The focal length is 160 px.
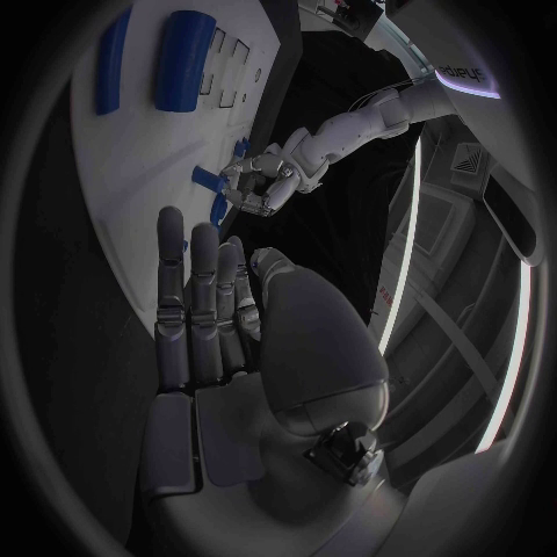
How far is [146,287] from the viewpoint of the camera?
0.132 metres

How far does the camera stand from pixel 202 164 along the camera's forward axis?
0.538ft

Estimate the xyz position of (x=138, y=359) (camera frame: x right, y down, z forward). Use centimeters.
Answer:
(-20.5, 9.8, 17.4)

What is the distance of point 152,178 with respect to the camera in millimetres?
97

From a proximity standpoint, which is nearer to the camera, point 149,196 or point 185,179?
point 149,196

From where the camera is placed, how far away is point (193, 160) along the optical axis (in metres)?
0.141

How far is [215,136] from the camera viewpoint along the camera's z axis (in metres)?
0.182

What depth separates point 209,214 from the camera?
0.293 metres

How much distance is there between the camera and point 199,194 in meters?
0.192

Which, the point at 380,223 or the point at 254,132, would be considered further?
the point at 380,223

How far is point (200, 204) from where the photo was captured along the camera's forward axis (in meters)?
0.212

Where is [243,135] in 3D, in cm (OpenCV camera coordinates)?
(-6.4, -23.9, 27.0)

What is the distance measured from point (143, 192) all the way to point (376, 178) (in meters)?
1.301

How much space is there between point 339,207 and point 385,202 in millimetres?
542

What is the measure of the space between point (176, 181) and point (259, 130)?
0.395 meters

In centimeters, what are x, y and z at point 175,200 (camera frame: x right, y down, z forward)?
(-10.3, -6.6, 13.8)

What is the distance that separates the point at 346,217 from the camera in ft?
2.938

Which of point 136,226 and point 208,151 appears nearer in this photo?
point 136,226

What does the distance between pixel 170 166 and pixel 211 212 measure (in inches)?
7.28

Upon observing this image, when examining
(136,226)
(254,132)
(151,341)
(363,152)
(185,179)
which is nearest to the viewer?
(136,226)

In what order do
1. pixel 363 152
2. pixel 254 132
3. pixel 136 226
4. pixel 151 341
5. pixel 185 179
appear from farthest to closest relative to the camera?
pixel 363 152 → pixel 254 132 → pixel 151 341 → pixel 185 179 → pixel 136 226

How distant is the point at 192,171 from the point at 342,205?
0.939 m

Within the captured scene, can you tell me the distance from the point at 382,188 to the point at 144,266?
4.636 feet
